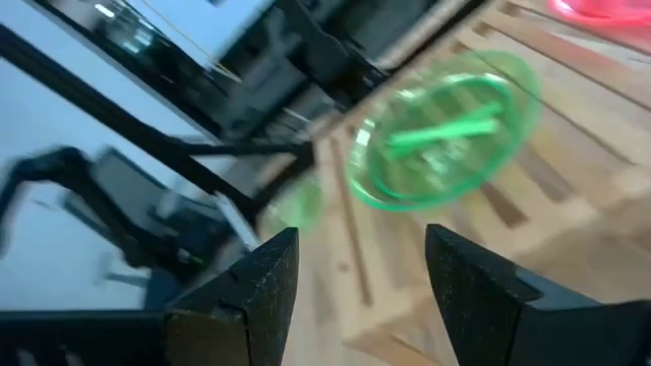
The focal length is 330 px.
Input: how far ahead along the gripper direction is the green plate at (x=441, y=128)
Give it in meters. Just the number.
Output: 0.176
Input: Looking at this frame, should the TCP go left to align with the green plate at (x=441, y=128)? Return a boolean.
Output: false
